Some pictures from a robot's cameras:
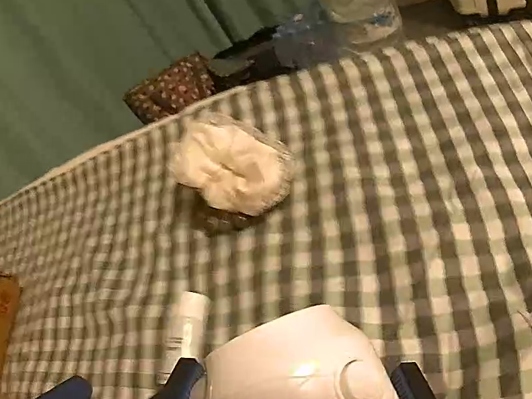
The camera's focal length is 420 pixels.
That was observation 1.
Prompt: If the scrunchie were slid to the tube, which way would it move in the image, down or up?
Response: down

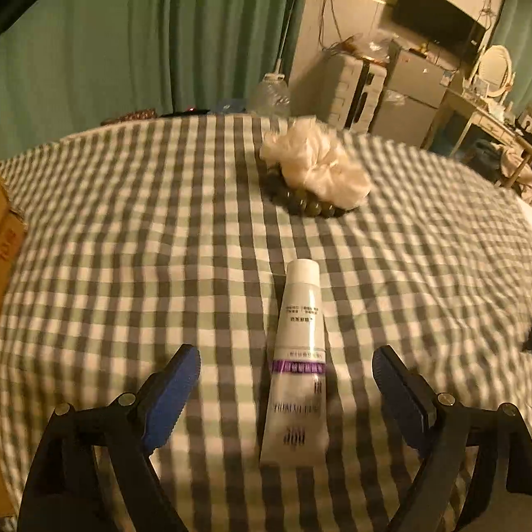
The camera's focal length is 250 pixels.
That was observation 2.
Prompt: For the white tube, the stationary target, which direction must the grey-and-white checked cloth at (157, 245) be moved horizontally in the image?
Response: right

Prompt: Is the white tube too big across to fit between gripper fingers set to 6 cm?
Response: no

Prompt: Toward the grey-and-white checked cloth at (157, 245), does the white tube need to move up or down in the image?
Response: up

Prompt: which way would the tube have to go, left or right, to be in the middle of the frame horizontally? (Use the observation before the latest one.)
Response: right

